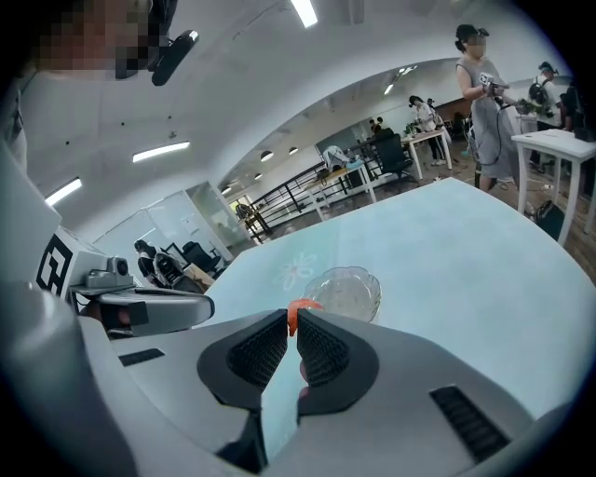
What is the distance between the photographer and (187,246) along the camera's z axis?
8.360 ft

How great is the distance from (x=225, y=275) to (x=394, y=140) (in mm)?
2956

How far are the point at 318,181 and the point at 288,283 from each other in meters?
1.941

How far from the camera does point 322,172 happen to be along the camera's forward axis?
6.737 feet

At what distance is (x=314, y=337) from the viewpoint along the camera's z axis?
0.078 metres

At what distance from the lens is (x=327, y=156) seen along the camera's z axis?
1905 millimetres

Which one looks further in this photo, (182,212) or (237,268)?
(182,212)

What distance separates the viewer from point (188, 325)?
0.091 m

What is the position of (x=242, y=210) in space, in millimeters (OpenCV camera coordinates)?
(-1210, -622, 2998)

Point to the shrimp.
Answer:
(294, 308)

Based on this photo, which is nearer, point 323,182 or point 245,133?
point 323,182

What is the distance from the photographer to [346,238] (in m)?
0.422

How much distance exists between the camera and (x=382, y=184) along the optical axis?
2.410 meters

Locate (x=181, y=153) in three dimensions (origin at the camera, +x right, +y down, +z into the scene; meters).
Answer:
(-2.800, -2.053, 2.527)

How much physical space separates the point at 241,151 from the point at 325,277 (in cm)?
356.4

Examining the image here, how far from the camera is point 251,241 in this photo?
3.925 m

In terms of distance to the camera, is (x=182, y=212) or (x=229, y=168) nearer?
(x=182, y=212)

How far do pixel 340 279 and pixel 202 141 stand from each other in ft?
13.681
